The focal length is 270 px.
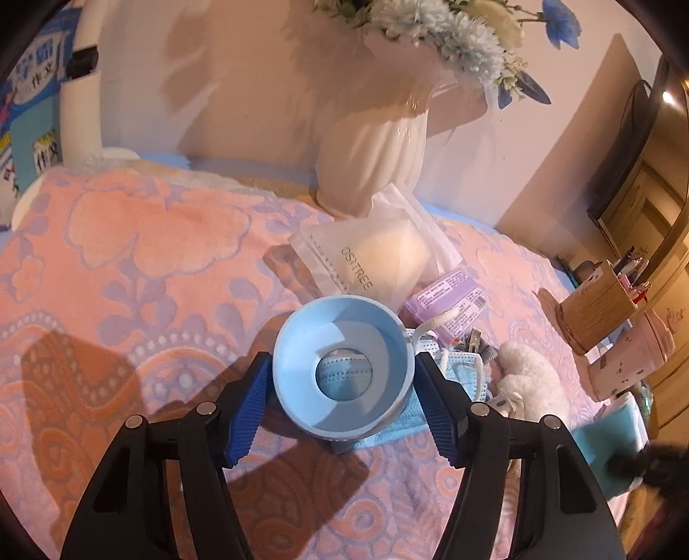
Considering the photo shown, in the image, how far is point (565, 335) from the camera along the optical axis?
267 mm

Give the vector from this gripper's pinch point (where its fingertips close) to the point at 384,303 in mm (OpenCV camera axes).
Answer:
(25, -26, 24)

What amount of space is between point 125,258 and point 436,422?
0.588 feet

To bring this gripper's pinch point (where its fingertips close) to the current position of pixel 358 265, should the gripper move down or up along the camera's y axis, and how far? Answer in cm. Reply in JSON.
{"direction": "up", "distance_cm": 4.8}

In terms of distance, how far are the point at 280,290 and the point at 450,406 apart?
4.49 inches

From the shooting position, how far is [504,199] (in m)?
0.37

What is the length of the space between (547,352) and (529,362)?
11.7 centimetres

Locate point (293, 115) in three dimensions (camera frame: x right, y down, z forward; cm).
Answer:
(-5.1, -18.0, 23.2)

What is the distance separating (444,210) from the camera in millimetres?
368

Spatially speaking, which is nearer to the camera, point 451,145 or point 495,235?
point 451,145

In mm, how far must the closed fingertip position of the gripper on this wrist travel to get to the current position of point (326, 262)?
54

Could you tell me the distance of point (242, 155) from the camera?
0.26m

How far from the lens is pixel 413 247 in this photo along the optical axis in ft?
0.54

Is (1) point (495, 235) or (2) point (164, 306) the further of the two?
(1) point (495, 235)

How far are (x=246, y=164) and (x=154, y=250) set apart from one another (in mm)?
173

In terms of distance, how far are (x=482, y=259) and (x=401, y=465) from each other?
0.25 metres

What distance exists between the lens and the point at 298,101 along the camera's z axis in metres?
0.22

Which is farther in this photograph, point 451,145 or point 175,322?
point 451,145

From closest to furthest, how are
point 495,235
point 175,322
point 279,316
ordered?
point 175,322 < point 279,316 < point 495,235

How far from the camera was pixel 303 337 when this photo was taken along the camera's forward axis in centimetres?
12.7

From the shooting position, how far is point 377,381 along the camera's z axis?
0.12 metres

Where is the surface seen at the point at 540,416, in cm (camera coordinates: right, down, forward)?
(12.5, 8.1, 11.7)

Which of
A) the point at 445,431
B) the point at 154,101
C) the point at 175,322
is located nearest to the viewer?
the point at 445,431

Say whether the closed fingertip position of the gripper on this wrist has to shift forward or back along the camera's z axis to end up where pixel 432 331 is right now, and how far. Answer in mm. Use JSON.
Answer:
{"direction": "forward", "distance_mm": 20}

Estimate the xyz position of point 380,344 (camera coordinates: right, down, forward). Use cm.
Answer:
(1.9, 2.7, 12.5)

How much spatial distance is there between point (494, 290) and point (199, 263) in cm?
27.5

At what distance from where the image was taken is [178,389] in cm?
9.7
